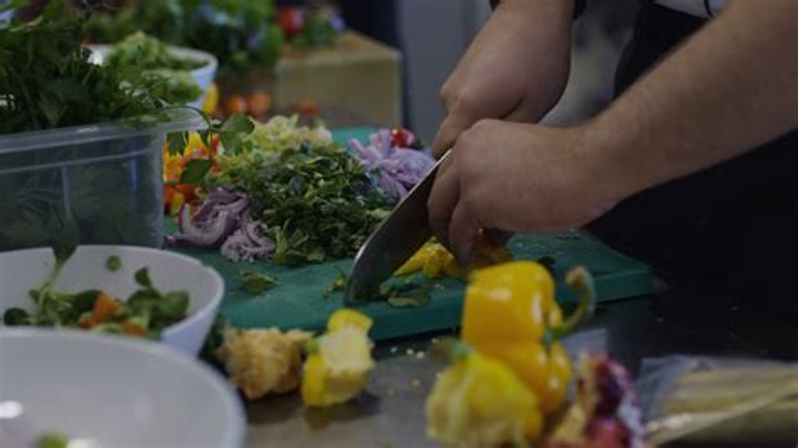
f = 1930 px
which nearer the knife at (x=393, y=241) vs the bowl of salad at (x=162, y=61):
knife
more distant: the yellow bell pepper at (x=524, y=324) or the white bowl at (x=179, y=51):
white bowl
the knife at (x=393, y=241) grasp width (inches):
1.5
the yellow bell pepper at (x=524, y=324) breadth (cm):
9.0
